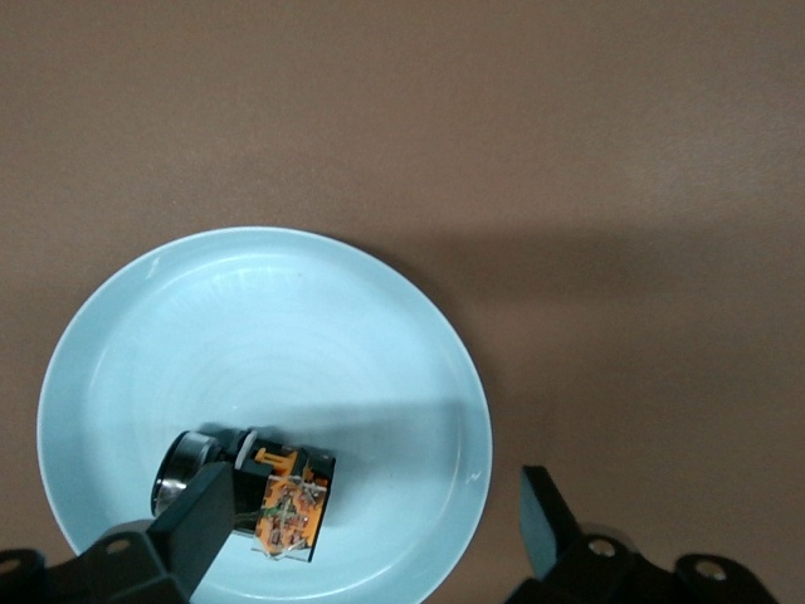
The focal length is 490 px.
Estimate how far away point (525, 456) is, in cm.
22.0
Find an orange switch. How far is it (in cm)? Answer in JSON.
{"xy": [259, 497], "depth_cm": 19.1}
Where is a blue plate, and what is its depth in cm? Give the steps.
Position in the image: (162, 327)
Opposite edges: (38, 415), (488, 415)
Size in pixels = 488 - 38 = 450 px
Physical size ~ 18.3 cm
Distance = focal length * physical size / size in pixels = 490 * 18.3 / 450 = 19.9 cm
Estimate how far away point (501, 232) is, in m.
0.205
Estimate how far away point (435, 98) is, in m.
0.197
